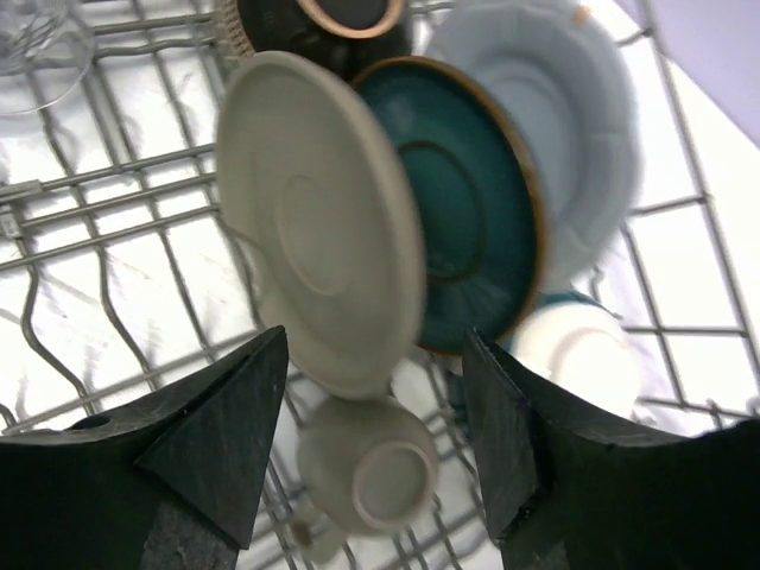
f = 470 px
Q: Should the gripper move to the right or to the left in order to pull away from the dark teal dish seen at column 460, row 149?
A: Left
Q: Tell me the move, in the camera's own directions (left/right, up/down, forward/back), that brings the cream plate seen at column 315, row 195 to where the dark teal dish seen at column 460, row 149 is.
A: 5.9 centimetres right, 2.0 centimetres up, 0.6 centimetres forward
